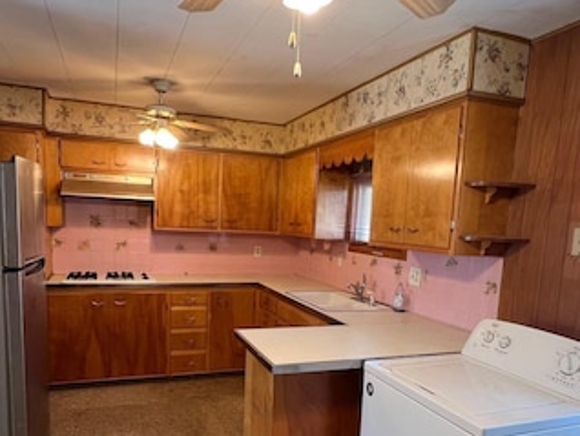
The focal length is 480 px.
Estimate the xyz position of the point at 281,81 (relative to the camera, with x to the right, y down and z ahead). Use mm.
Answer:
(-55, -876, 3321)

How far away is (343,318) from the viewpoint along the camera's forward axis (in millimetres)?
2867

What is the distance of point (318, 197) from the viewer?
12.8 feet

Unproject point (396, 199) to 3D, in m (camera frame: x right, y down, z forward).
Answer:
(0.62, -0.09, 2.84)

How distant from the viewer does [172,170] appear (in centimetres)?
434

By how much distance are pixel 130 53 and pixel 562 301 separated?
2.63m

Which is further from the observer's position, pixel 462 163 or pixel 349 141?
pixel 349 141

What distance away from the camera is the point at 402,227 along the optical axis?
9.04 ft

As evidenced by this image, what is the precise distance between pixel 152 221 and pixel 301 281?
4.89 feet

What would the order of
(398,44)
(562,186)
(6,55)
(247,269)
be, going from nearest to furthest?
(562,186)
(398,44)
(6,55)
(247,269)

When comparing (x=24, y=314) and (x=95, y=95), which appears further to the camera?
(x=95, y=95)

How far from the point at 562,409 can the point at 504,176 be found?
1.30m

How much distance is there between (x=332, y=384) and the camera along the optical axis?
2.09 m

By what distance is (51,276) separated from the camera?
159 inches

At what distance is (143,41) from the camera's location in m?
2.71

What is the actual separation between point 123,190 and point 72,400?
1738 millimetres

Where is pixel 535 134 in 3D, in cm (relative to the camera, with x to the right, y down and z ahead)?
(117, -38, 235)

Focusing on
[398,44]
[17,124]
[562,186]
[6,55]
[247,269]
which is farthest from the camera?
[247,269]

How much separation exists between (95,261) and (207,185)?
4.06 ft

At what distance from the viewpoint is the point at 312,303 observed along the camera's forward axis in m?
3.31

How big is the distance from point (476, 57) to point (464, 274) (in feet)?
3.72

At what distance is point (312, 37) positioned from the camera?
2512 millimetres

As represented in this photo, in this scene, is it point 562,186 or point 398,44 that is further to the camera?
point 398,44
